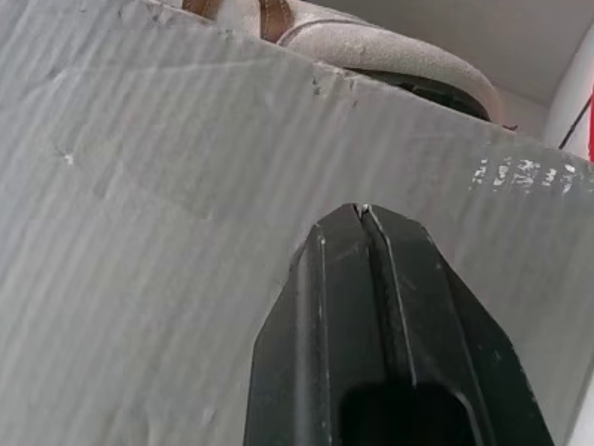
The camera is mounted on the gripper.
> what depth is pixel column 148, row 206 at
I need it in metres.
Approximately 0.114 metres
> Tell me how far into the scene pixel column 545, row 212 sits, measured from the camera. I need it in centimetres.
Approximately 11.0 centimetres
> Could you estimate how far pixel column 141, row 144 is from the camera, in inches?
Approximately 4.6 inches
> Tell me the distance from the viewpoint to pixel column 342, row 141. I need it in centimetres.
Approximately 11.6 centimetres
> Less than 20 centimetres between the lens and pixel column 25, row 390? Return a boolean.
True
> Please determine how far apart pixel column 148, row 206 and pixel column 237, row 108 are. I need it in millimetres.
Approximately 27 millimetres
